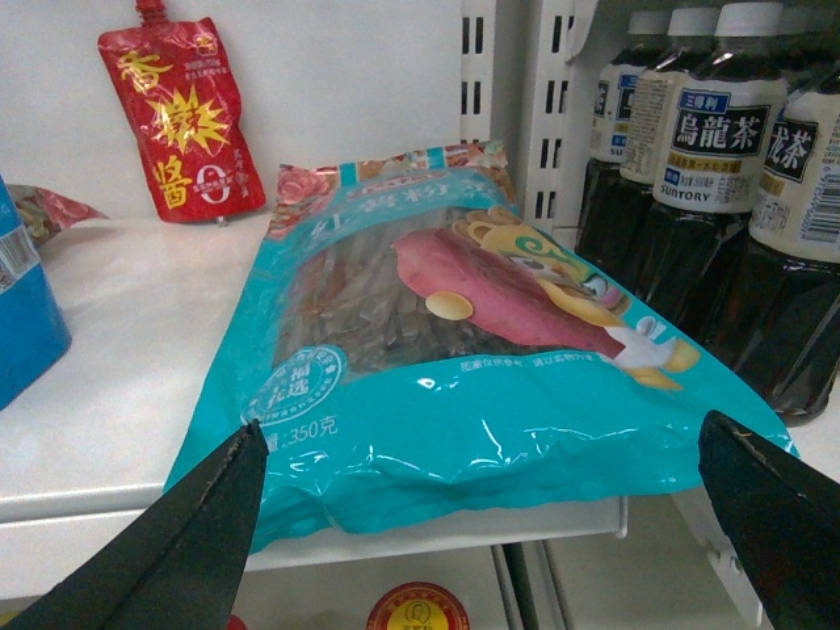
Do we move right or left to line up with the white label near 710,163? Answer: right
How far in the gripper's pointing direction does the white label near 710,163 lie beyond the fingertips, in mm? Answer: approx. 238 millimetres
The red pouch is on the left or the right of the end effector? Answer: left
